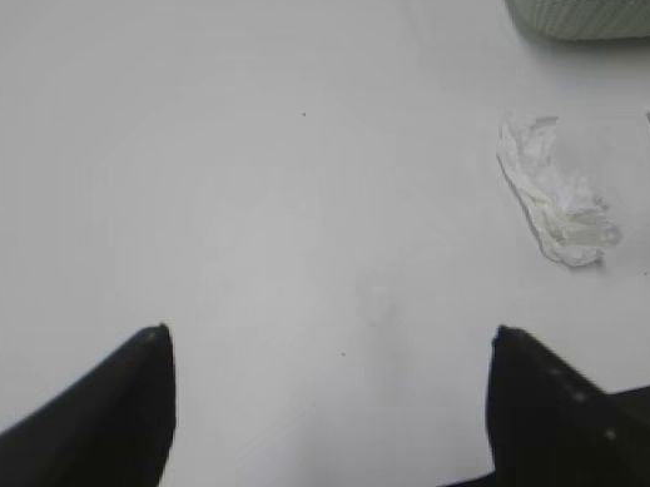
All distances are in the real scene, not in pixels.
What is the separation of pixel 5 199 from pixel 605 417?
34.1cm

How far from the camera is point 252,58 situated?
1.226 ft

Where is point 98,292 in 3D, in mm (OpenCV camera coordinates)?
(-121, 26, 331)

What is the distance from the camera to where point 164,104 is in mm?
363

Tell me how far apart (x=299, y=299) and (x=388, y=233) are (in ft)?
0.202

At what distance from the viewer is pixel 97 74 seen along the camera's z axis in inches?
14.49

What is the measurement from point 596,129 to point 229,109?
0.715 ft

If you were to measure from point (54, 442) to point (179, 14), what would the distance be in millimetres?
350

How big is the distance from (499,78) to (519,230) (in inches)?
3.90

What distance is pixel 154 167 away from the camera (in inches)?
13.84

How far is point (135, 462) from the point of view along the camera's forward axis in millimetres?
101

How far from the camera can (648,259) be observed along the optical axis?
340 millimetres

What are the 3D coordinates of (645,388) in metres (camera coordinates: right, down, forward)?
(0.162, 0.073, 0.321)

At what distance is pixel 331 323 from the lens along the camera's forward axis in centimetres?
32.7

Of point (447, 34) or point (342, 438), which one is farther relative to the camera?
point (447, 34)

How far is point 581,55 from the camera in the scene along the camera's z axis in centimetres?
38.0

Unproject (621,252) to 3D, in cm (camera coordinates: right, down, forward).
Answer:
(16.2, 0.4, 34.1)

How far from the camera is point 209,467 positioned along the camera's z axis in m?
0.307

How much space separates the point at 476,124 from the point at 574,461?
0.301 m
